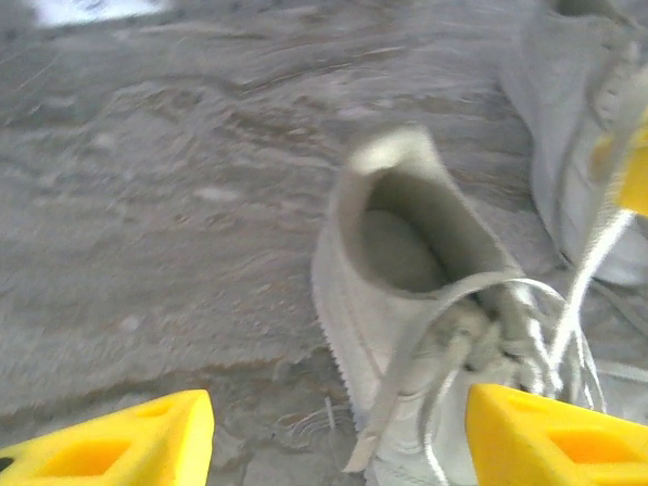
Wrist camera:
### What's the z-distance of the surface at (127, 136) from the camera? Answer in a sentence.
The surface at (127, 136) sits 356 mm from the camera.

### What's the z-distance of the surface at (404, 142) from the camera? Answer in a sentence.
The surface at (404, 142) sits 205 mm from the camera.

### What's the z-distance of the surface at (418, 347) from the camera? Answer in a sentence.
The surface at (418, 347) sits 166 mm from the camera.

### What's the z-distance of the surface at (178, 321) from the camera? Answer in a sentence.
The surface at (178, 321) sits 263 mm from the camera.

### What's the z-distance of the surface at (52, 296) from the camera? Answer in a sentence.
The surface at (52, 296) sits 267 mm from the camera.

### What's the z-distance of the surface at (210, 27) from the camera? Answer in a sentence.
The surface at (210, 27) sits 462 mm from the camera.

